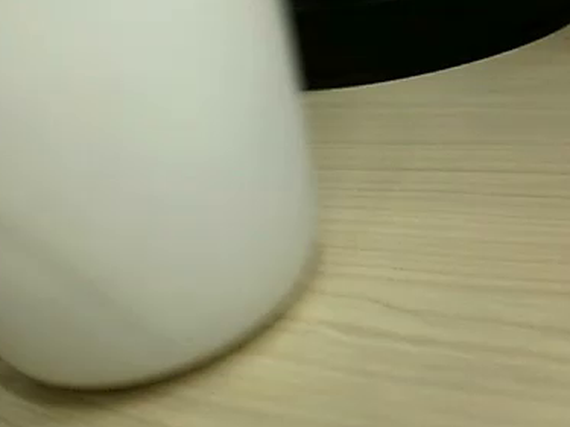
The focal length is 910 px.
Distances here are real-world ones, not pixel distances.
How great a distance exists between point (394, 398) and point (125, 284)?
0.159ft

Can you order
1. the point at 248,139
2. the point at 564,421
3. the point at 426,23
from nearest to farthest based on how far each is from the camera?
the point at 564,421, the point at 248,139, the point at 426,23

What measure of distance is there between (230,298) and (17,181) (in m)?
0.045

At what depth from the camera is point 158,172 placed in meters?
0.143

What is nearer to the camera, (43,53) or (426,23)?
(43,53)

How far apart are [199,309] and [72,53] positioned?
0.174 feet

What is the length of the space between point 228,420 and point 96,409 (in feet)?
0.094

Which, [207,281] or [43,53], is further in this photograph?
[207,281]

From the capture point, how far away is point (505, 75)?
0.254m

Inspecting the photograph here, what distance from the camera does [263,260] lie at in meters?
0.165

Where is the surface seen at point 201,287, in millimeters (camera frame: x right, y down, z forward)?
(-15, 13, 157)

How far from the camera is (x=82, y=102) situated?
13.2 centimetres

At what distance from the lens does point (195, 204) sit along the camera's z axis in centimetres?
15.0

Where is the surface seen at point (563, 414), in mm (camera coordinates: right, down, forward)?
(41, 30, 127)

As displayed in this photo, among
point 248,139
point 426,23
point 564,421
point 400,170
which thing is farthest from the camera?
point 426,23

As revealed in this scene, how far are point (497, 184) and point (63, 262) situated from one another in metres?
0.098

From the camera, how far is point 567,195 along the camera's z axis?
0.603ft

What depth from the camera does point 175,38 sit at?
13.6 cm

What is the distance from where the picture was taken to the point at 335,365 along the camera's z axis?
0.155 meters

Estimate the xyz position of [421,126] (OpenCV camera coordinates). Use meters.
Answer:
(0.036, -0.023, 0.237)

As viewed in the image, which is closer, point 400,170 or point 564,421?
point 564,421

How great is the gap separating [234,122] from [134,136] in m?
0.019

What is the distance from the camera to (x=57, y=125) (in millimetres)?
133
